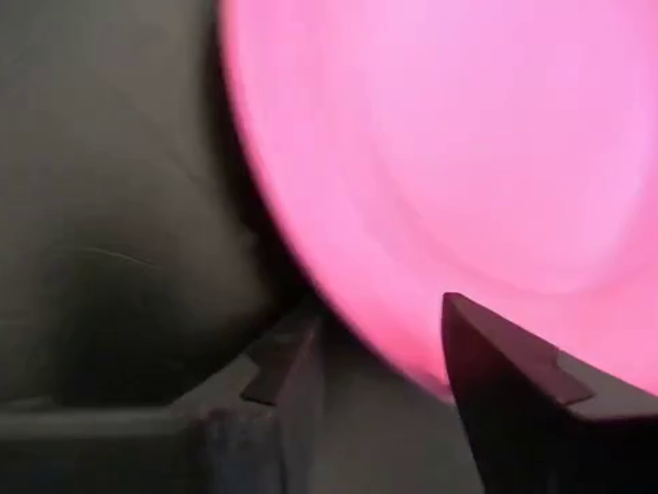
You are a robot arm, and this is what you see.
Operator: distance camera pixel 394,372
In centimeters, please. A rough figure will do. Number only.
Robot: 12
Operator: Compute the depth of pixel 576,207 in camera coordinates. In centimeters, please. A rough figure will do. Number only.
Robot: 15
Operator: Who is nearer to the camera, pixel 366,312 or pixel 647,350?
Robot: pixel 366,312
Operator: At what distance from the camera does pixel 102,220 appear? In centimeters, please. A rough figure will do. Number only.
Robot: 9
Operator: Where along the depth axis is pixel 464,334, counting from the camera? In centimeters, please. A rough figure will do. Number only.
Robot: 9
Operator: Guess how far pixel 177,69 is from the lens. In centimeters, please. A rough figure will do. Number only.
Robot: 10
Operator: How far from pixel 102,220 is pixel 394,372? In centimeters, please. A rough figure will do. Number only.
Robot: 8
